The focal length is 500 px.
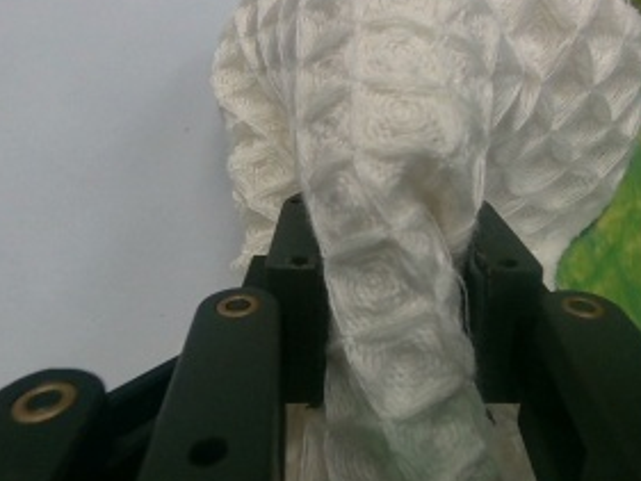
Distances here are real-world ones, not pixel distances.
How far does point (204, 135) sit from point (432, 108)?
0.090 meters

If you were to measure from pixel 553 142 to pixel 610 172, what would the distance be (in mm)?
22

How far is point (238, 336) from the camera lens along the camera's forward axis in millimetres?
70

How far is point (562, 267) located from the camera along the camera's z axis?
11.5 cm

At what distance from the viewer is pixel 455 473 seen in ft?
0.242

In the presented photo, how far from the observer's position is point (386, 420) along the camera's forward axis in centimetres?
7.4

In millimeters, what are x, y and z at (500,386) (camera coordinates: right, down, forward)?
(30, 24, 80)

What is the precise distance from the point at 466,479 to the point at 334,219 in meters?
0.045

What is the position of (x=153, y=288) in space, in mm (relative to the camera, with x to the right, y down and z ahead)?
(-43, 12, 132)

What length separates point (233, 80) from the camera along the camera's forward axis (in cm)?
11.1

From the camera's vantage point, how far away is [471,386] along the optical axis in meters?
0.076

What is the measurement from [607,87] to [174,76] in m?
0.120

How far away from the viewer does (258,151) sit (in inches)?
4.23

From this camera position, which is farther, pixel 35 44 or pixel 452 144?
pixel 35 44

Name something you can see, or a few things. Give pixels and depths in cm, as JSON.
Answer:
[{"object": "white waffle-weave cloth", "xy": [404, 137], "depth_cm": 7.4}]

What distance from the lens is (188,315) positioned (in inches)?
5.09

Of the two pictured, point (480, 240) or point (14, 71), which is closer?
point (480, 240)

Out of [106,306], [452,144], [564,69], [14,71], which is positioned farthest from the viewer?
[14,71]
